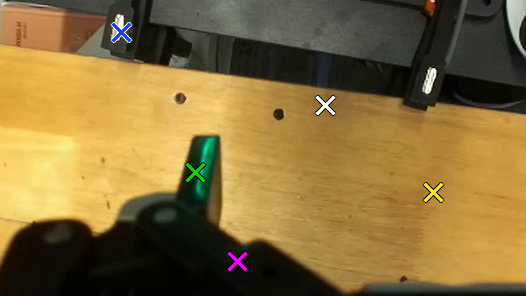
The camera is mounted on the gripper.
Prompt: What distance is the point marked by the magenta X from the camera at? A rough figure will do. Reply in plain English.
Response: It's roughly 93 millimetres from the lens.

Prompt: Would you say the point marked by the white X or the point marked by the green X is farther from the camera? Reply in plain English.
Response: It would be the point marked by the white X.

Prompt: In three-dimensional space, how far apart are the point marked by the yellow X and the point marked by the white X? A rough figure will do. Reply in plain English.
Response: It's about 111 millimetres.

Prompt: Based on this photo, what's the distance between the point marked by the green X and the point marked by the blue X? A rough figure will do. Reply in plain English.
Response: About 336 millimetres.

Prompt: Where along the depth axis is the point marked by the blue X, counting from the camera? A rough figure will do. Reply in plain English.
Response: Roughly 443 millimetres.

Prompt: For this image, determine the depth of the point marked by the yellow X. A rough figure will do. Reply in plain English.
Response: Depth: 465 millimetres.

